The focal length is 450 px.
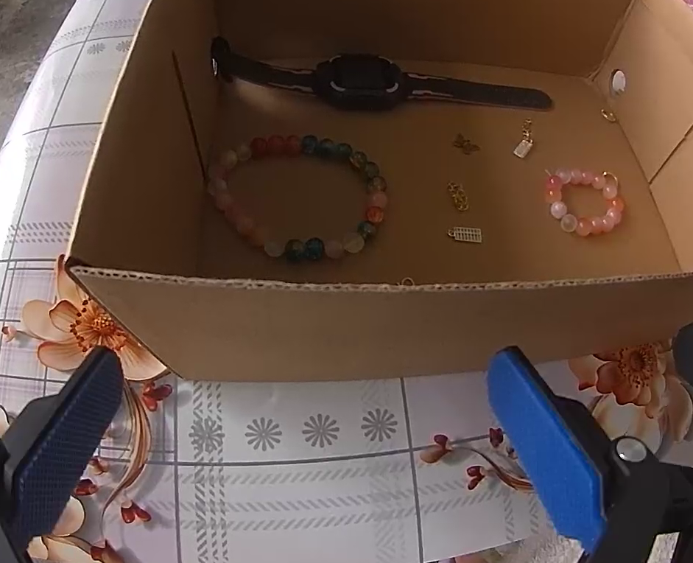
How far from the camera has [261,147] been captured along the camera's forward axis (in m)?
0.247

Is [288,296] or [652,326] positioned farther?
[652,326]

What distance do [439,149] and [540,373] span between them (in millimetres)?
143

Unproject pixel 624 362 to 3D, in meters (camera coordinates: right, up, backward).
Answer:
(0.153, -0.048, -0.213)

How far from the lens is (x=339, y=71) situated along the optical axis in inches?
10.57

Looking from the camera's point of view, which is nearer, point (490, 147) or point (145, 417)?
point (145, 417)

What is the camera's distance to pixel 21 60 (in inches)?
35.66

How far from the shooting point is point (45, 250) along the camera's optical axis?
20.6cm

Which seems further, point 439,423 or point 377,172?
point 377,172

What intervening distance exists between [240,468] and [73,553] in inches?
3.58

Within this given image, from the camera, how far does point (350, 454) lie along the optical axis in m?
0.187

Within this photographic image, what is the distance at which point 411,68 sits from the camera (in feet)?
0.951

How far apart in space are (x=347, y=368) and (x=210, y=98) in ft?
0.573

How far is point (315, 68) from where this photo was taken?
27.1 centimetres

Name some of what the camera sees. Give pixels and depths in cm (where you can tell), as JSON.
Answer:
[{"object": "black wristwatch", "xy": [361, 84], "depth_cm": 26.6}, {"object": "open brown cardboard box", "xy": [447, 315], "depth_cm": 11.6}, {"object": "large multicoloured bead bracelet", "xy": [296, 193]}]

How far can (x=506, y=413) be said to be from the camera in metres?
0.102

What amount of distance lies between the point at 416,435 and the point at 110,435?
136 millimetres

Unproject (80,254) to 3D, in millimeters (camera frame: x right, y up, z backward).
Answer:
(-64, 5, -96)
